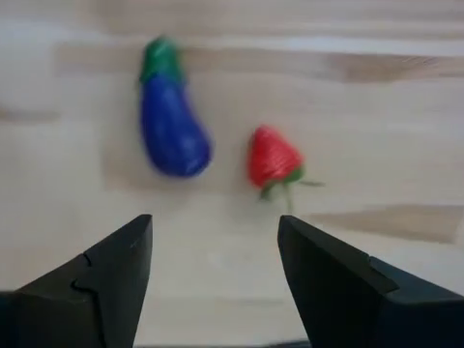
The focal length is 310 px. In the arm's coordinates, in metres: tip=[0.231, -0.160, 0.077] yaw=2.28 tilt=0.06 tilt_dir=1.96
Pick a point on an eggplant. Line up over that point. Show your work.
Eggplant: at (177, 143)
Where the gripper would land: (206, 167)
Gap right in the picture ≈ -0.016 m
Gap up in the picture ≈ 0.015 m
Picture right, in the arm's axes = (cos(yaw), sin(yaw)) = (cos(2.28), sin(2.28)) = (-0.651, 0.759)
Picture up, in the arm's axes = (-sin(yaw), cos(yaw)) = (-0.759, -0.651)
Move = gap right × picture right + gap up × picture up = -0.016 × (-0.651, 0.759) + 0.015 × (-0.759, -0.651) = (-0.001, -0.022) m
Goal = tip + move = (0.231, -0.160) + (-0.001, -0.022) = (0.230, -0.182) m
Length of the move = √((-0.001)² + (-0.022)²) = 0.022 m
Lined up before moving (within 0.02 m)? 0.022 ≥ 0.02, so no
